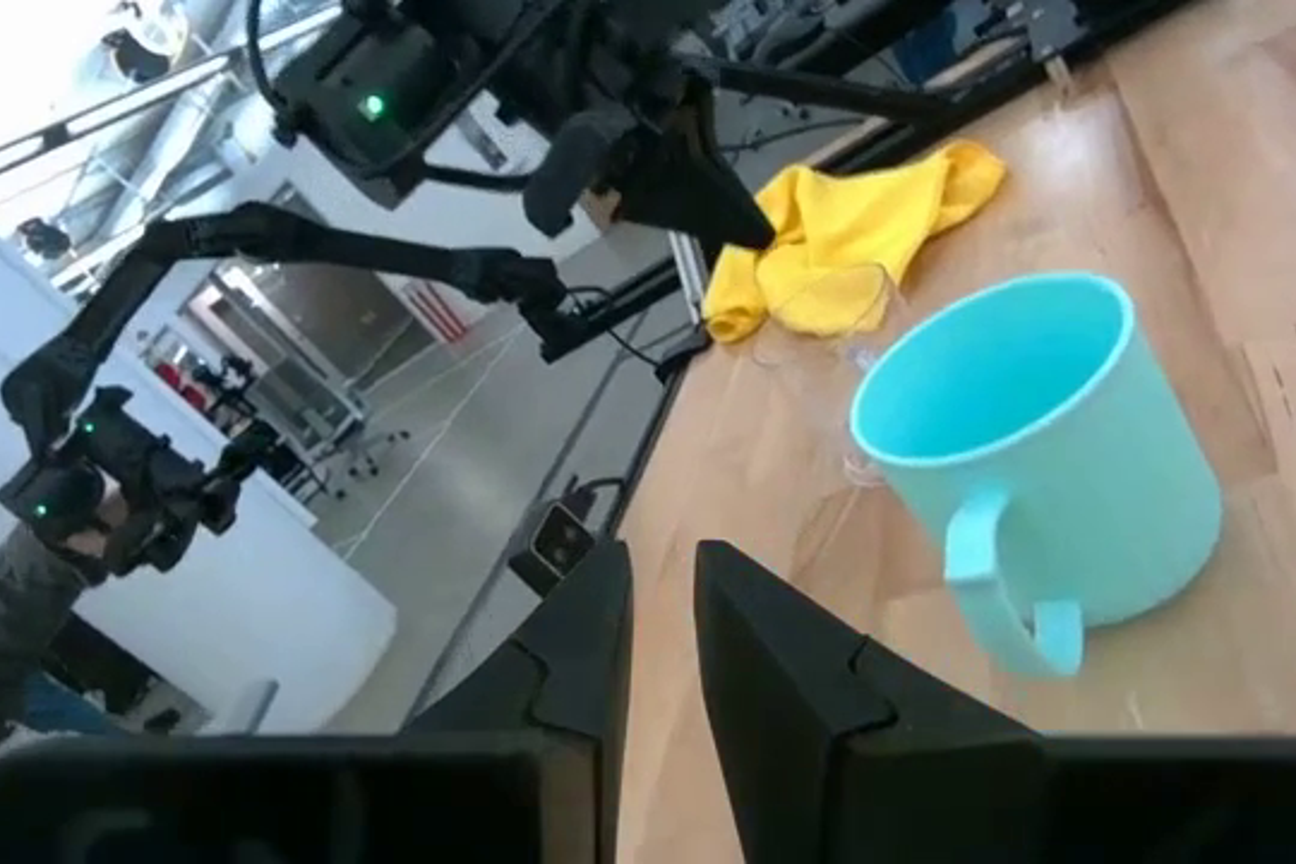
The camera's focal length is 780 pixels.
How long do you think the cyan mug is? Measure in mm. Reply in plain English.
I'd put the cyan mug at 115 millimetres.
